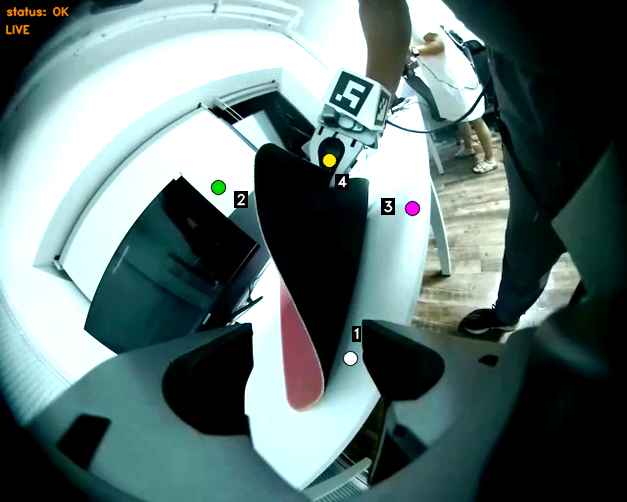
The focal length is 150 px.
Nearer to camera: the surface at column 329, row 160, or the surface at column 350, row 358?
The surface at column 350, row 358

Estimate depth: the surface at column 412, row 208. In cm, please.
~24.1 centimetres

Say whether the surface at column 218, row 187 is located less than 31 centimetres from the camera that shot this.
No

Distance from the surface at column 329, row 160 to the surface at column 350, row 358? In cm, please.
~32.1 centimetres

